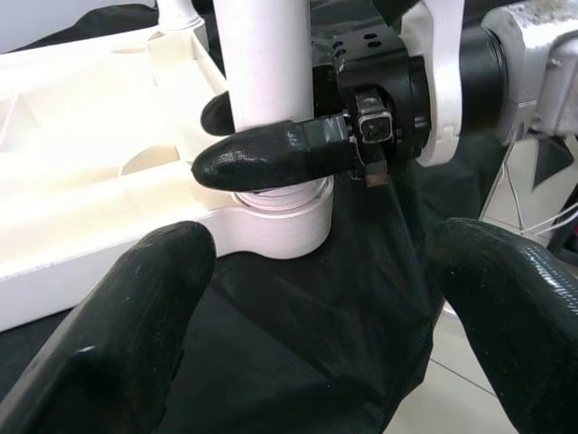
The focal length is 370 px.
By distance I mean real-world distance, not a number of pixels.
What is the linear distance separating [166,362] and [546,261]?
73 mm

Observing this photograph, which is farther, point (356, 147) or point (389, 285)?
point (389, 285)

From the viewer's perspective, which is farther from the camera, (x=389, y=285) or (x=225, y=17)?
(x=389, y=285)

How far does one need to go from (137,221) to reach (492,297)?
166 mm

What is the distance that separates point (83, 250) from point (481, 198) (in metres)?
0.256

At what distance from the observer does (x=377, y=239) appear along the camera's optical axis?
22.5 cm

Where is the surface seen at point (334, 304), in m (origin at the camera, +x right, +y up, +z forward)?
(0.023, -0.047, 0.197)

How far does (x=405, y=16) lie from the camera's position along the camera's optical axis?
0.136m

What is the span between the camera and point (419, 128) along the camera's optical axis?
0.142 metres

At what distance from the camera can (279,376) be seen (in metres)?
0.175

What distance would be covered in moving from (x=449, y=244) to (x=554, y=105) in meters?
0.099

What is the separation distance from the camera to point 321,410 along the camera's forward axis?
168 mm

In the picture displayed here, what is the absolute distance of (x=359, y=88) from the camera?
0.458 feet

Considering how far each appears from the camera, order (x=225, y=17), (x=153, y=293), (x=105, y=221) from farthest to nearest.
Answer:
1. (x=105, y=221)
2. (x=225, y=17)
3. (x=153, y=293)

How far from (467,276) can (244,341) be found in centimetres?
13.3

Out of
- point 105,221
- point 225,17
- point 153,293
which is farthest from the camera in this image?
point 105,221

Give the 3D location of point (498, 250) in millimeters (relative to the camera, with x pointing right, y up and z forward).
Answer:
(42, -7, 75)

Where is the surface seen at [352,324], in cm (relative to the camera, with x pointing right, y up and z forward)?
(3.1, -5.5, 18.9)

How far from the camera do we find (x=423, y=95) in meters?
0.139

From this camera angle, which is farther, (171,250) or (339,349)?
(339,349)

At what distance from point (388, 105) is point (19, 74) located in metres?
0.365

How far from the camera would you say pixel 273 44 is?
0.455ft

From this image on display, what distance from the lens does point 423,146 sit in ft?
0.492
